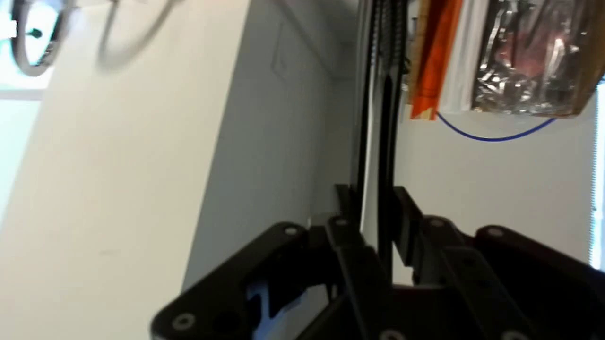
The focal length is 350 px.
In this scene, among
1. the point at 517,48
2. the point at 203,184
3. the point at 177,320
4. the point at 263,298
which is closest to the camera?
the point at 177,320

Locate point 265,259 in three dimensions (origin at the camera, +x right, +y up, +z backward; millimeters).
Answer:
(-12, -26, -104)

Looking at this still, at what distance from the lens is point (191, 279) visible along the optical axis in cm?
60.1

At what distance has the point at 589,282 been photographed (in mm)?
96

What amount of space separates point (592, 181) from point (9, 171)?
1517 mm

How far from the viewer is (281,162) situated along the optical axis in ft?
2.729

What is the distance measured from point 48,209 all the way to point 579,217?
1.173 metres

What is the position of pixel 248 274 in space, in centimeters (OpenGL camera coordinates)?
(-1.6, -2.9, -9.7)

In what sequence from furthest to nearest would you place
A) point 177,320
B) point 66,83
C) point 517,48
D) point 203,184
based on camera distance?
point 66,83 → point 203,184 → point 517,48 → point 177,320

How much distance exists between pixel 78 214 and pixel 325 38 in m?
0.738

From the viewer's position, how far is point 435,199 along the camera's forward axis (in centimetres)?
85.1

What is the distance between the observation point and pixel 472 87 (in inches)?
14.05

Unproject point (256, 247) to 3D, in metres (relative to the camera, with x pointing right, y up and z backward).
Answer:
(-0.015, -0.024, -0.110)

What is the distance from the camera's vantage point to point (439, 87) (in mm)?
364

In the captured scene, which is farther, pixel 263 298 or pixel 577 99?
pixel 577 99

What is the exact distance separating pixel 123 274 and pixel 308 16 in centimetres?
70.3

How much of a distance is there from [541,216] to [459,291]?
32.27 inches

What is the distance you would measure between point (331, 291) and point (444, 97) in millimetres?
312

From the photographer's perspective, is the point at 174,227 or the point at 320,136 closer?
the point at 174,227

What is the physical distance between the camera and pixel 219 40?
26.71 inches

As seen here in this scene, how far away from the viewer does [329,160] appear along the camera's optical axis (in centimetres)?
98.1

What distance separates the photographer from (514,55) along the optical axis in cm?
33.1

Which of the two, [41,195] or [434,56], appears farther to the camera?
[41,195]
